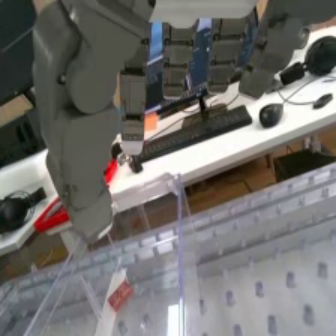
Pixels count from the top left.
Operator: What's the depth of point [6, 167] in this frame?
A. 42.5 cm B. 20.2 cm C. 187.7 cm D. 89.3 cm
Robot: D. 89.3 cm
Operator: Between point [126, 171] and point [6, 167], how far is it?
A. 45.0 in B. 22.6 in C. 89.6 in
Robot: B. 22.6 in
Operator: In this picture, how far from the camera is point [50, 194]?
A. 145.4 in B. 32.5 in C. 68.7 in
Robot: B. 32.5 in
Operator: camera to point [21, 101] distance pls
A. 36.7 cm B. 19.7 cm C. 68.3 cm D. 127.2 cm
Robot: D. 127.2 cm
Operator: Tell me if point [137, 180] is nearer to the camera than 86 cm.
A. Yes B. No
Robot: A. Yes
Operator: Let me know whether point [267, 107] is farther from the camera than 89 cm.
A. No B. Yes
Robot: A. No
